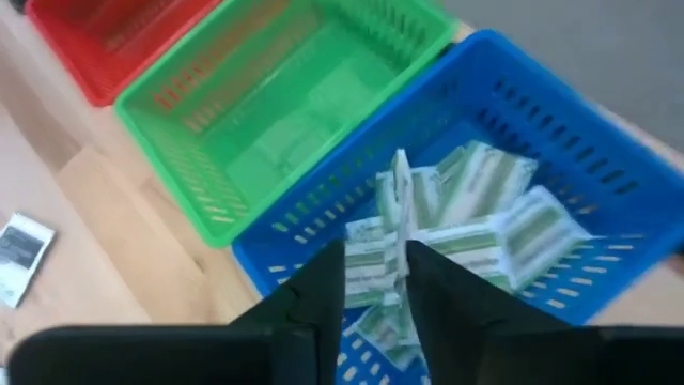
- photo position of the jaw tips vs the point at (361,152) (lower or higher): Lower.
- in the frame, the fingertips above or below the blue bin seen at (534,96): Below.
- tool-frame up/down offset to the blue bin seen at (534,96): 1.7 inches up.
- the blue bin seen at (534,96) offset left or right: 2.9 inches to the right.
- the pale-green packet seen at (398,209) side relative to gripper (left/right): Right.
